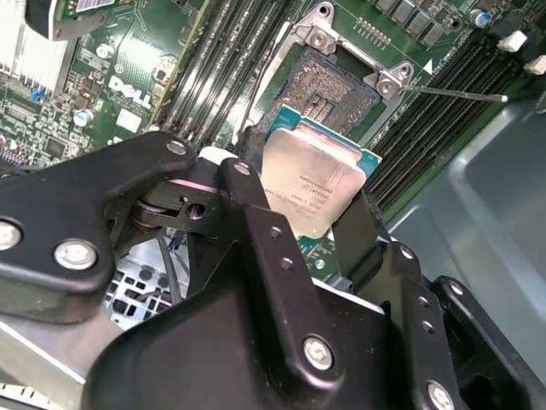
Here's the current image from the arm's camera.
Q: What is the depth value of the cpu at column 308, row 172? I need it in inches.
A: around 5.6 in
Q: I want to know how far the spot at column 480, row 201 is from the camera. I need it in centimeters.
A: around 20.0 cm
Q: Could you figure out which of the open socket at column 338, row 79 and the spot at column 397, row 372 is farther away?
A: the open socket at column 338, row 79
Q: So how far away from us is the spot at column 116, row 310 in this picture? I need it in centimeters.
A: around 28.8 cm
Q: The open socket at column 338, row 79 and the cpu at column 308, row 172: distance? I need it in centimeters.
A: around 8.8 cm
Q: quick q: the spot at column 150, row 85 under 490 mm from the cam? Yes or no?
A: yes
